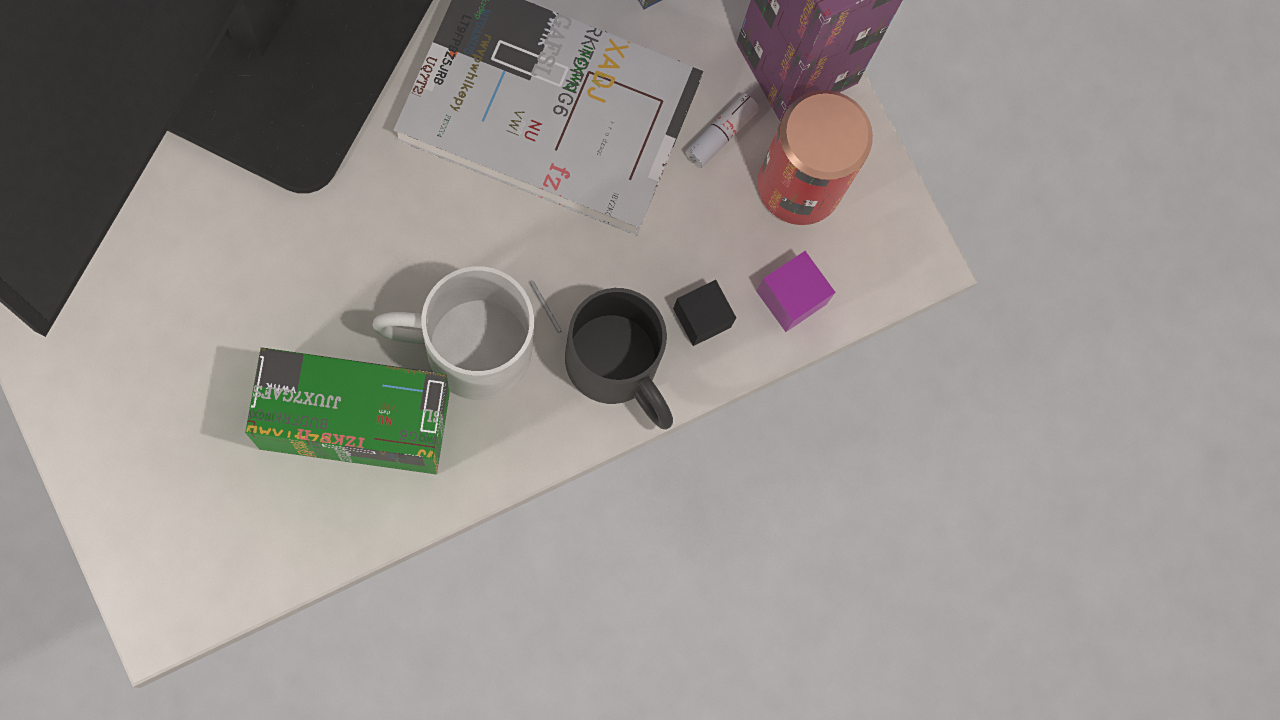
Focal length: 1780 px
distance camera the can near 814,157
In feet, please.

4.1

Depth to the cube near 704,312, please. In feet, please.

4.3

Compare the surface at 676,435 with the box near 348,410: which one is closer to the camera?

box near 348,410

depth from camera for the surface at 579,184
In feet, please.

4.4

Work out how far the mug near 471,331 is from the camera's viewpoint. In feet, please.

4.3

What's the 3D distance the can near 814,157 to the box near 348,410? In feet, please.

1.2

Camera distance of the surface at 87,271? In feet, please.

4.3

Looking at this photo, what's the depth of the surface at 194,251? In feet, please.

4.3

